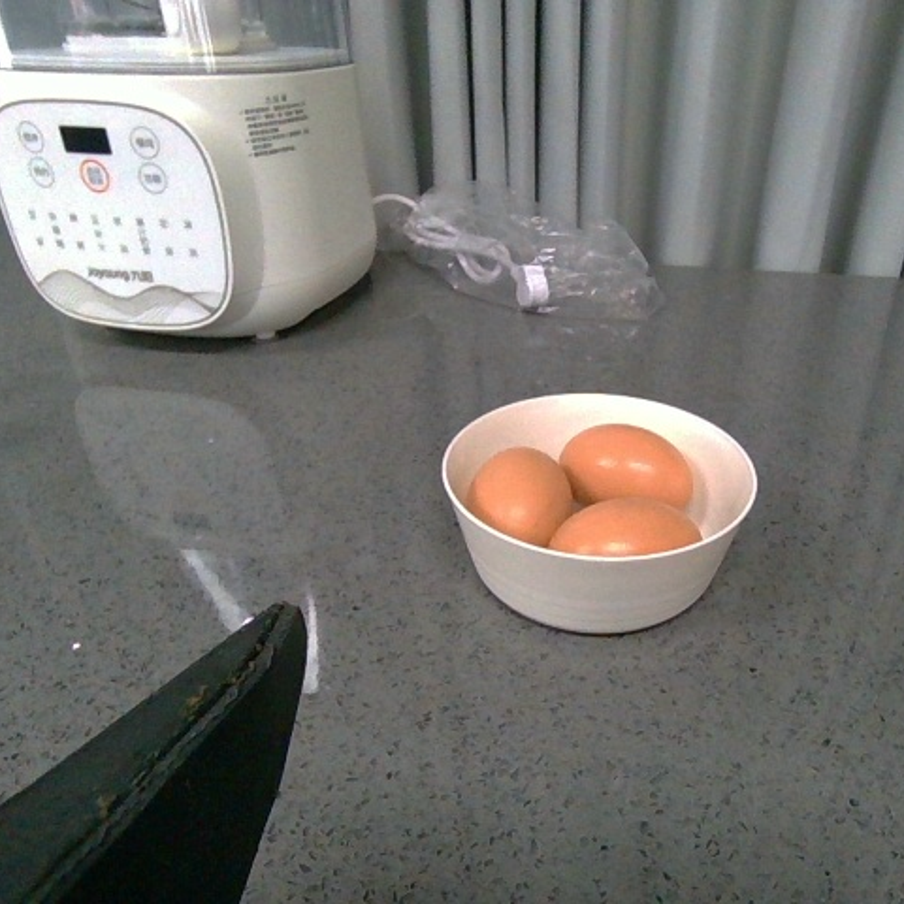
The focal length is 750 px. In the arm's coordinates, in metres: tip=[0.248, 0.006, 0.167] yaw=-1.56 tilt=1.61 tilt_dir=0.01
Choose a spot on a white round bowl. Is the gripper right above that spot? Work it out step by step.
White round bowl: at (592, 584)
Going straight down, the gripper lands: below the picture
Gap right in the picture ≈ 0.008 m
Gap up in the picture ≈ 0.123 m
Picture right, in the arm's axes = (cos(yaw), sin(yaw)) = (cos(-1.56), sin(-1.56)) = (0.011, -1.000)
Picture up, in the arm's axes = (-sin(yaw), cos(yaw)) = (1.000, 0.011)
Move = gap right * picture right + gap up * picture up = 0.008 * (0.011, -1.000) + 0.123 * (1.000, 0.011) = (0.123, -0.007) m
Target = tip + move = (0.248, 0.006) + (0.123, -0.007) = (0.371, -0.001) m
Distance to move = sqrt(0.123^2 + (-0.007)^2) = 0.123 m
Lined up (within 0.02 m)? 0.123 >= 0.02, so no
